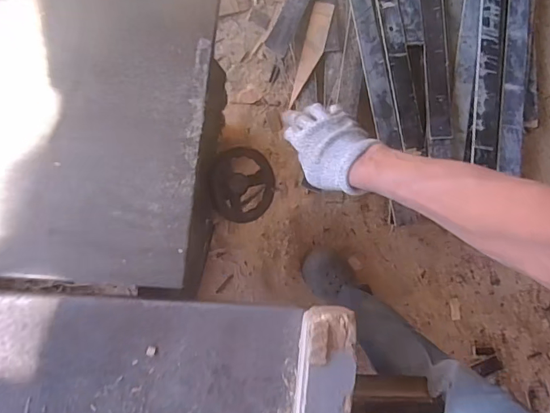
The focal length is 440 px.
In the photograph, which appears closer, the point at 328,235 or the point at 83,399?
the point at 83,399

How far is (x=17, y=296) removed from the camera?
1.830 ft

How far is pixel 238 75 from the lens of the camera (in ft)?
4.278

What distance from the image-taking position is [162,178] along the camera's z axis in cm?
56.9

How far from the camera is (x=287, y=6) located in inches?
49.55

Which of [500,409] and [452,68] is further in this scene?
[452,68]

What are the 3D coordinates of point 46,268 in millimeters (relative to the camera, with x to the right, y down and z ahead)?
(-266, 69, 552)

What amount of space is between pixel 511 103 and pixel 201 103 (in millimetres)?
1086

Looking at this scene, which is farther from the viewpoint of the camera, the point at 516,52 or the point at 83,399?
the point at 516,52

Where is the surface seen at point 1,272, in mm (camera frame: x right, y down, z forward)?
(-315, 73, 551)

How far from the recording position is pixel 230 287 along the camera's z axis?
48.25 inches

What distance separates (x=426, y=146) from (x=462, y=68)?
282mm

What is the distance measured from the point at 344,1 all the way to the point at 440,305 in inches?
39.01

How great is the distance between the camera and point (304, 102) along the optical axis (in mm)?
1311

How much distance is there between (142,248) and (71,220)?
0.091 meters

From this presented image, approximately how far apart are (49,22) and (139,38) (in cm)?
11.2

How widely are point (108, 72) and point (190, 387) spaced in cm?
40.2

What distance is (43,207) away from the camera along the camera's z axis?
559 mm

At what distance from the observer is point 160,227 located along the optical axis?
563 millimetres

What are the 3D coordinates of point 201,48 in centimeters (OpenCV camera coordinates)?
(-9.6, -20.9, 56.7)

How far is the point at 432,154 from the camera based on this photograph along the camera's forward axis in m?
1.234
